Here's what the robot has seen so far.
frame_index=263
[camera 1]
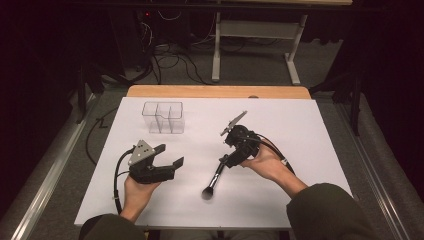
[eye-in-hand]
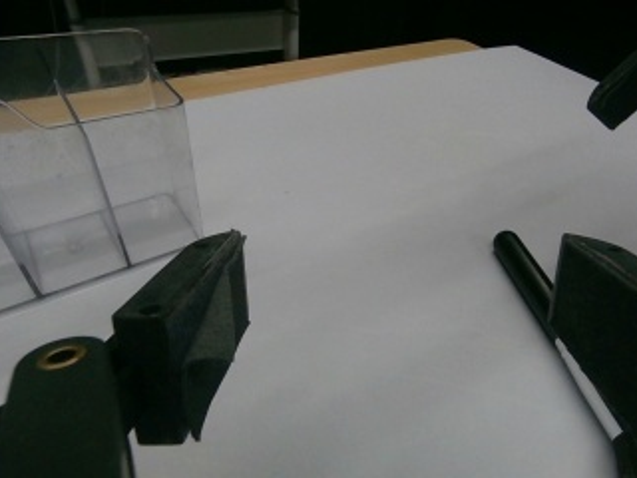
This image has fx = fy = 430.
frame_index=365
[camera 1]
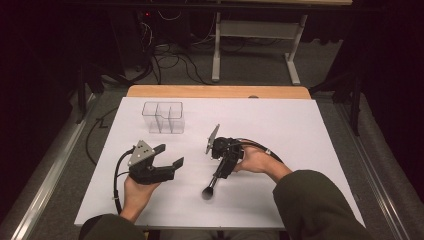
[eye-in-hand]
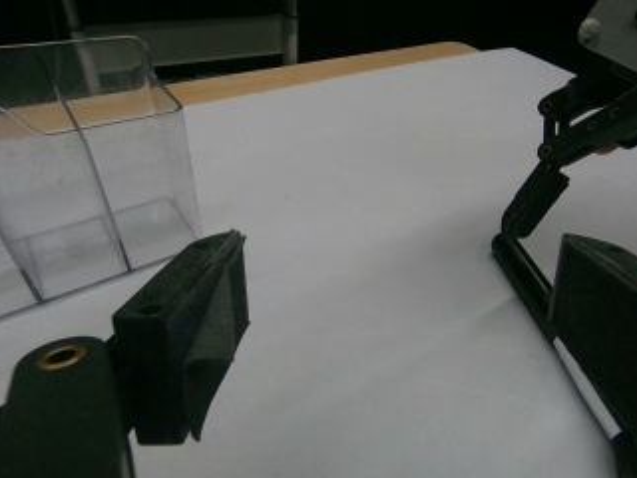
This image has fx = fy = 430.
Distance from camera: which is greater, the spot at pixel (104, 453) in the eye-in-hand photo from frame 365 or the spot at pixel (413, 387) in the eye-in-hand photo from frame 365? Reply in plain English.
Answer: My answer is the spot at pixel (413, 387) in the eye-in-hand photo from frame 365.
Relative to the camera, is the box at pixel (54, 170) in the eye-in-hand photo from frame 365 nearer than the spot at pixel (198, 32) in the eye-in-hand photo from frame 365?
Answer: yes
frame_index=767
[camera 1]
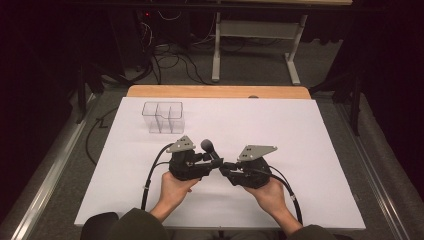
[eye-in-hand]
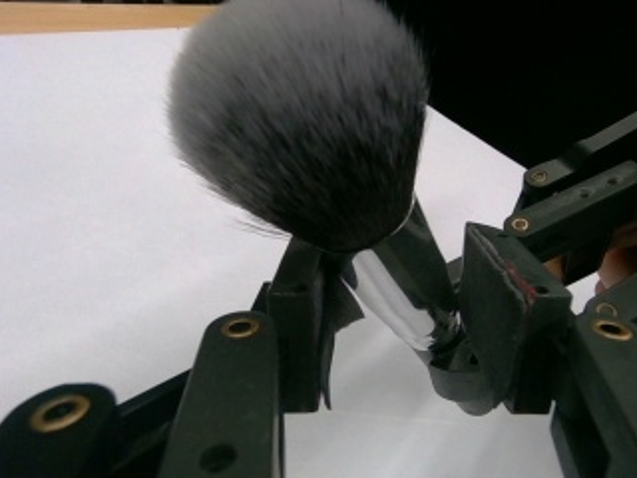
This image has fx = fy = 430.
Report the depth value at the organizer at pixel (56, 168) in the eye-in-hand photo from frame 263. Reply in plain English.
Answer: Roughly 0.185 metres.
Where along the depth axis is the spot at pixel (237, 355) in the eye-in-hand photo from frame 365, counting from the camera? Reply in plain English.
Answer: 0.205 metres, roughly.
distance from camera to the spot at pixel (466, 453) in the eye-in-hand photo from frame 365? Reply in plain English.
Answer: Roughly 0.173 metres.
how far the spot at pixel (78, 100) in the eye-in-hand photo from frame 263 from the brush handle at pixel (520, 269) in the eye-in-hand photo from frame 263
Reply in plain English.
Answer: That's roughly 0.251 metres.
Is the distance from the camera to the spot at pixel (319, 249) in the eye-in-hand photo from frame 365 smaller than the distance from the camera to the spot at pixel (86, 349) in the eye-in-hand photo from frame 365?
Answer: no
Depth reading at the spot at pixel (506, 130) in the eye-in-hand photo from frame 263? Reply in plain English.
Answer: Depth: 0.396 metres.
